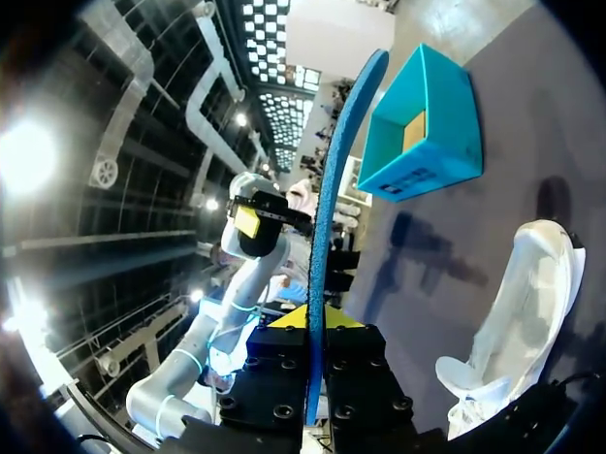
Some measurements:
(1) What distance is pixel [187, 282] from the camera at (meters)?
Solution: 5.97 metres.
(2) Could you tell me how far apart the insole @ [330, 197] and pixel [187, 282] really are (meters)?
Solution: 7.34 metres.
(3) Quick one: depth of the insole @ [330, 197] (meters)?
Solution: 0.08 metres.
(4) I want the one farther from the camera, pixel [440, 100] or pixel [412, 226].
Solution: Pixel [412, 226].
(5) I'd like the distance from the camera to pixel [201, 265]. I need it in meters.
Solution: 6.59 metres.
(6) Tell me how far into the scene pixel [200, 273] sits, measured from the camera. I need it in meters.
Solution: 6.61 metres.
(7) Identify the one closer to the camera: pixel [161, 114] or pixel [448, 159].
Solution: Pixel [448, 159].
